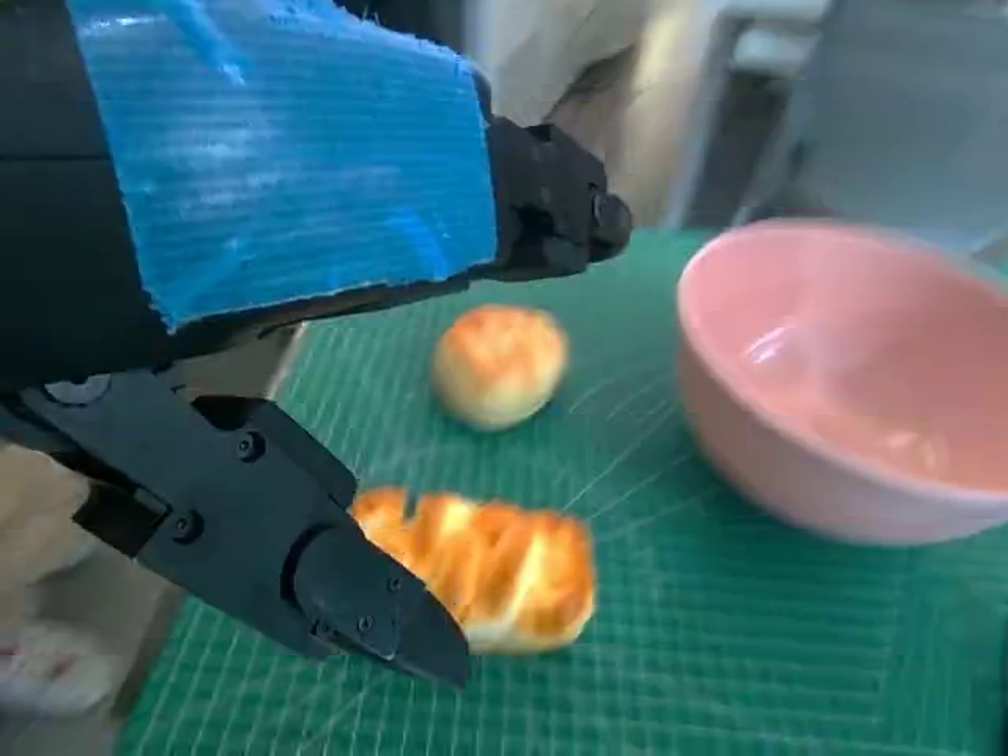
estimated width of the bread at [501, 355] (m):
0.073
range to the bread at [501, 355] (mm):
327
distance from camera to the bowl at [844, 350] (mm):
369
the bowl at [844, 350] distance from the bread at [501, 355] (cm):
21.1
